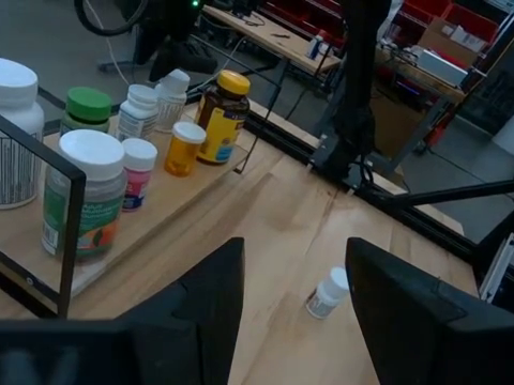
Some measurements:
### Check whether the end effector's approach axis comes within 2 inches of the yellow cap at 233,81. (Y/N)
N

### how far is the small pink-labelled bottle at 140,150 off the gripper centerline, left or right? Measure in inches.
Left by 5.8 inches

### Looking at this frame, how far are the fingertips from the small white bottle at 331,292? Measure in inches.
Approximately 13.7 inches

### Along the tool's pointing axis, how far past the tip is the yellow cap at 233,81? Measure in inches.
Approximately 16.4 inches

